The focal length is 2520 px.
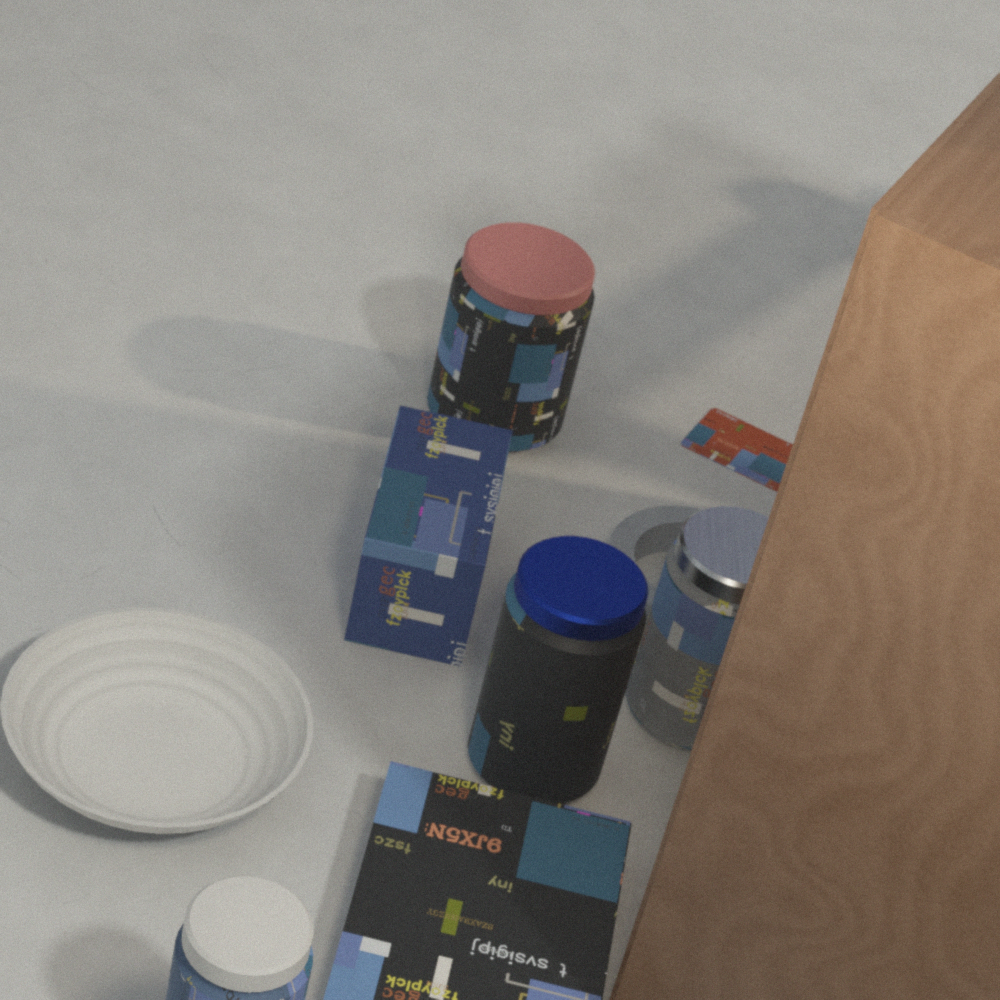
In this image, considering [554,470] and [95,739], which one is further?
[554,470]

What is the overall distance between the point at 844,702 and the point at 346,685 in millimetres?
427

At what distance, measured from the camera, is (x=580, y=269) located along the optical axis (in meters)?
1.552

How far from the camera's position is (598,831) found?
1311 mm

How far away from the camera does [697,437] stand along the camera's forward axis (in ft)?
5.408

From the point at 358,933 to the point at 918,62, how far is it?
114.7 centimetres

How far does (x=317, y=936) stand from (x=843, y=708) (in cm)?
34.3

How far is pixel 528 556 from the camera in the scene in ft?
4.287

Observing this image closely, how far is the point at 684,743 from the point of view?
140.8cm

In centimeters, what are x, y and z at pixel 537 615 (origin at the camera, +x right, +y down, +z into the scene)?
(1.9, 5.9, 128.5)

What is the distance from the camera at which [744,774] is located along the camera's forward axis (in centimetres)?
109.2

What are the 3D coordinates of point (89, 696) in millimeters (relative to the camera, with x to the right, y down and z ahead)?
(-220, 105, 1352)

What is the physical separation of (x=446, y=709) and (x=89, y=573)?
0.720ft

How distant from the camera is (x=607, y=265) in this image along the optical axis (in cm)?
179.0

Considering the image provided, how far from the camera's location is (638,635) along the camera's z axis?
1.305 meters

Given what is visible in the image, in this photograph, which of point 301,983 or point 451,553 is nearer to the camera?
point 301,983

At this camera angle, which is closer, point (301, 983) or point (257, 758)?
point (301, 983)
